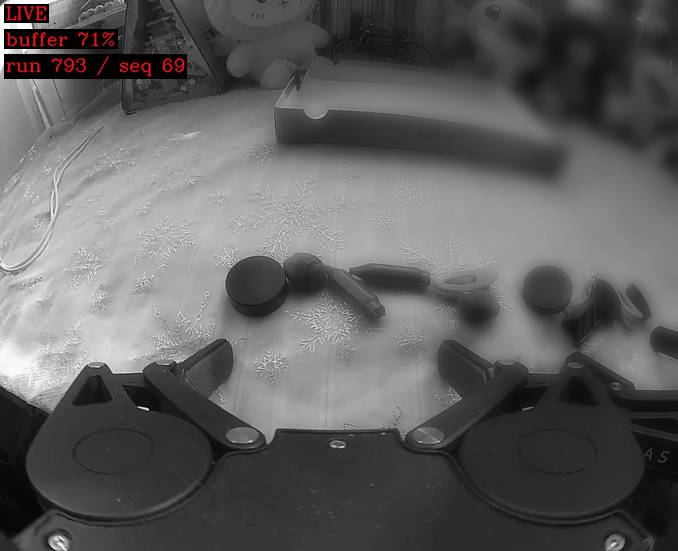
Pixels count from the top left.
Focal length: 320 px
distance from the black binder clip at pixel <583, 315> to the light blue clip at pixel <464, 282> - 0.084 meters
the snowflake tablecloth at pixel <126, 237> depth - 0.198 meters
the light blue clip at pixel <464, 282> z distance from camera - 0.169 meters
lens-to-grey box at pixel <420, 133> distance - 0.260 meters
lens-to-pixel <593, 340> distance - 0.152 meters
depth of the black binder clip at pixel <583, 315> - 0.148 meters
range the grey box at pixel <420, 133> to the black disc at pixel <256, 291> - 0.203 meters
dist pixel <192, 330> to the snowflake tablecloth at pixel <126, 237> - 0.106 meters
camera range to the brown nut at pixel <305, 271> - 0.168 meters
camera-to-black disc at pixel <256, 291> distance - 0.161 meters
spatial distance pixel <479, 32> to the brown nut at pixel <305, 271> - 0.476 meters
